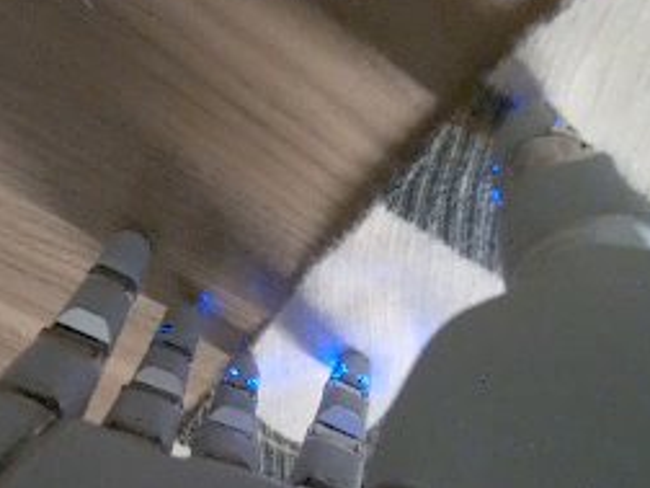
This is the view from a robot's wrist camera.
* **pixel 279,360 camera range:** 8.1 in
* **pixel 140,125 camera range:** 6.1 in
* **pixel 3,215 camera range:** 7.0 in
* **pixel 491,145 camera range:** 5.6 in
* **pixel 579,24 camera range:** 4.9 in
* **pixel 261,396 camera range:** 8.7 in
